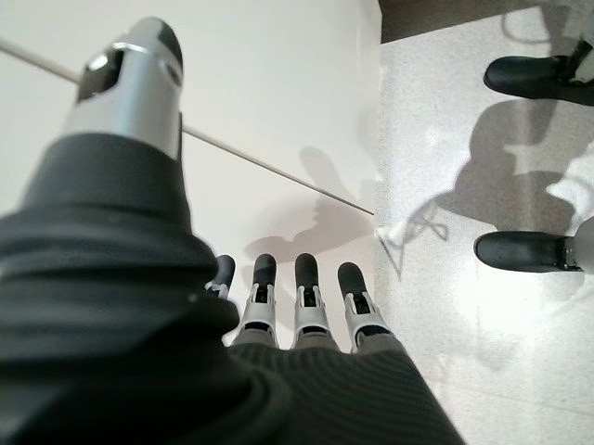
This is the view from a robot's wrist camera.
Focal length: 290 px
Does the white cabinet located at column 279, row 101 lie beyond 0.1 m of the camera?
yes
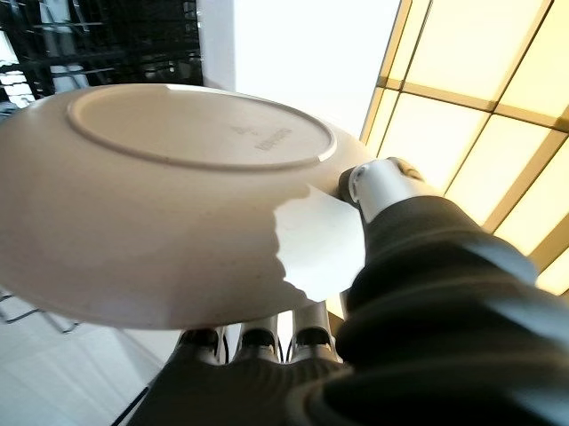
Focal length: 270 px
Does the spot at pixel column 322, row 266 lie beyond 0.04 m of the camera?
yes
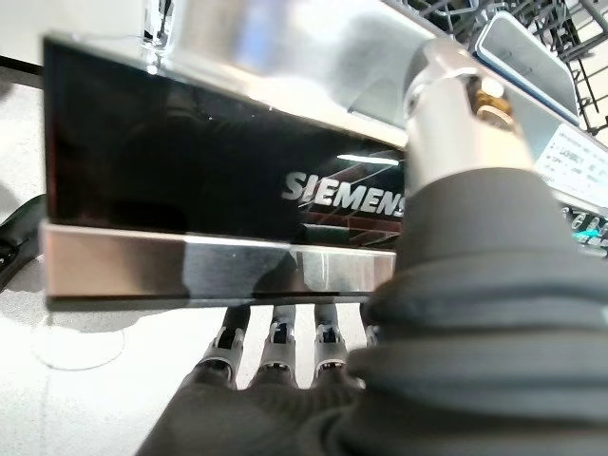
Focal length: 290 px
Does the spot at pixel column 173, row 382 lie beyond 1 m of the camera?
no
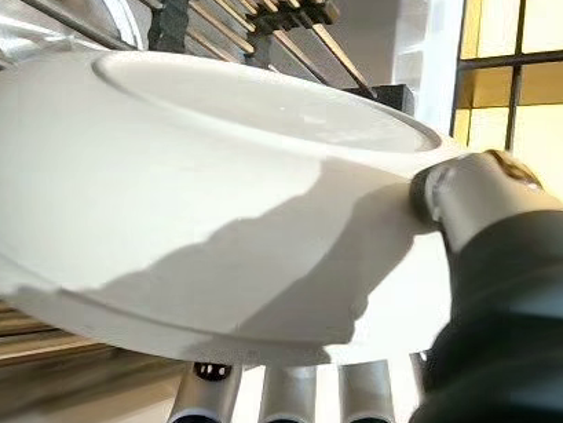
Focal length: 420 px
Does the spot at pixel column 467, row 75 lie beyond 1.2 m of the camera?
no
